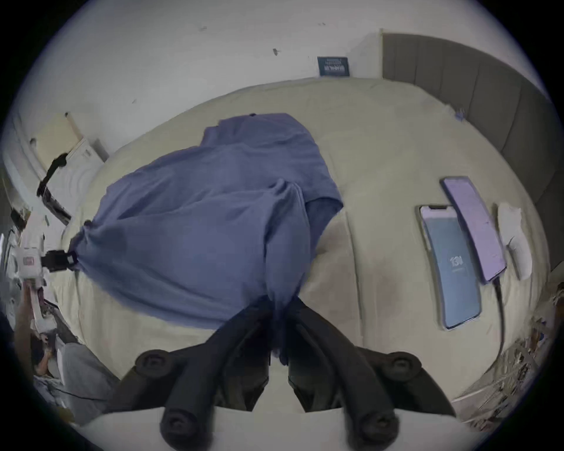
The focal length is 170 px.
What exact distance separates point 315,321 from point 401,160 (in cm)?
27.8

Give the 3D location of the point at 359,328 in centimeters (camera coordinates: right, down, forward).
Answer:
(7.0, 9.2, 12.2)

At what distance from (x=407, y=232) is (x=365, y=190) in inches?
2.97

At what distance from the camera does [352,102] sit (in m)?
0.37

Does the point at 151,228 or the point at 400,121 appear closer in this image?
the point at 151,228

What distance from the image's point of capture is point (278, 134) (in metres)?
0.25

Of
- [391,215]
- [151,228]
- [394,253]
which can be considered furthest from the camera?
[151,228]

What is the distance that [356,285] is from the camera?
0.14 meters

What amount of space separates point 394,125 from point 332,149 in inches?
7.80

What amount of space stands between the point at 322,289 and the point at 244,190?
0.483ft

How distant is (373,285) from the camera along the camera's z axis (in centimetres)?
13.8

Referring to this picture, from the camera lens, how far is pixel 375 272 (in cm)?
14.4

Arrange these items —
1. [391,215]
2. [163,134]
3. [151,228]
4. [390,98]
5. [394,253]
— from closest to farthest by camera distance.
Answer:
[394,253], [391,215], [151,228], [390,98], [163,134]

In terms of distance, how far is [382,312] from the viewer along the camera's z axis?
0.408ft

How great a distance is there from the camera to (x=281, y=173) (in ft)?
0.69

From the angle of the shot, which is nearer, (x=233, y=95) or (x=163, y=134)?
(x=163, y=134)

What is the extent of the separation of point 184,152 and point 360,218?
324 millimetres

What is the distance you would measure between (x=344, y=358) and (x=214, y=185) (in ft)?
0.76

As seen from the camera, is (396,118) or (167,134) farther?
(167,134)

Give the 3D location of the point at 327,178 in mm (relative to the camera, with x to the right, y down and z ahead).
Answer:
(57, -59, 201)

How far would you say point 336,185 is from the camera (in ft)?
0.67

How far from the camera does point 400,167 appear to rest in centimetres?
20.8

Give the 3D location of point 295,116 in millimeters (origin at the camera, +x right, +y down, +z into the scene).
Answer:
(32, -251, 330)
